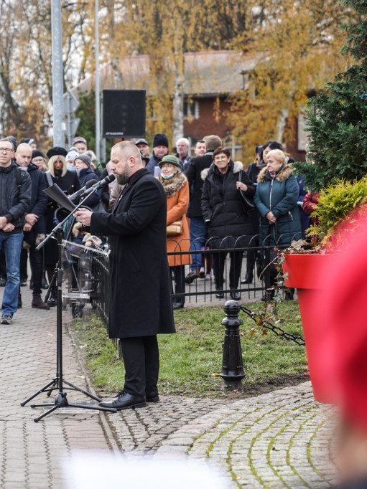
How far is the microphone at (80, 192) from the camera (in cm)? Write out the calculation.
Opposite edges: (94, 178), (73, 202)
True size parallel to the image plane ≈ 27.8 cm
Size in the image = √((94 − 73)² + (202 − 178)²) = 32 px
Focal length ≈ 800 px
Depth = focal length × true size ÷ size in the image = 800 × 27.8 ÷ 32 = 695.0 cm
